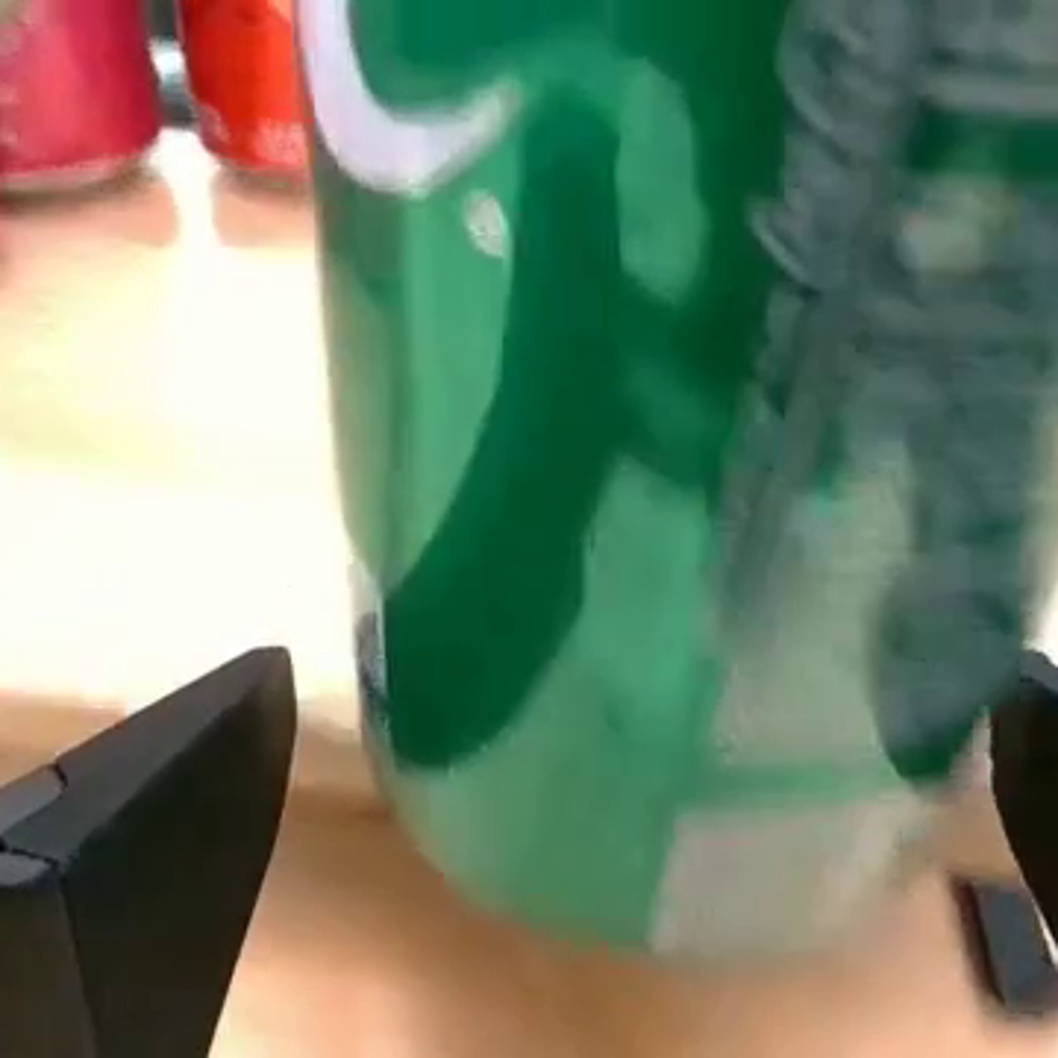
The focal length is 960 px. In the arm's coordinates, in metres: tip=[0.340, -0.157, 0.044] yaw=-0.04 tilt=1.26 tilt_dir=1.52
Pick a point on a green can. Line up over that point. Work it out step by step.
Green can: at (609, 442)
Spot straight below the gripper: (610, 939)
Gap right in the image ≈ -0.008 m
Gap up in the image ≈ -0.019 m (measured in the arm's xy plane; from this camera angle, the point appears above the landing spot)
Image right, in the arm's axes = (cos(yaw), sin(yaw)) = (cos(-0.04), sin(-0.04)) = (0.999, -0.040)
Image up, in the arm's axes = (-sin(yaw), cos(yaw)) = (0.040, 0.999)
Move = gap right × image right + gap up × image up = -0.008 × (0.999, -0.040) + (-0.019) × (0.040, 0.999) = (-0.009, -0.019) m
Target = tip + move = (0.340, -0.157) + (-0.009, -0.019) = (0.331, -0.176) m
Distance to move = √((-0.009)² + (-0.019)²) = 0.021 m
Lined up to begin with (within 0.02 m)? 0.021 ≥ 0.02, so no
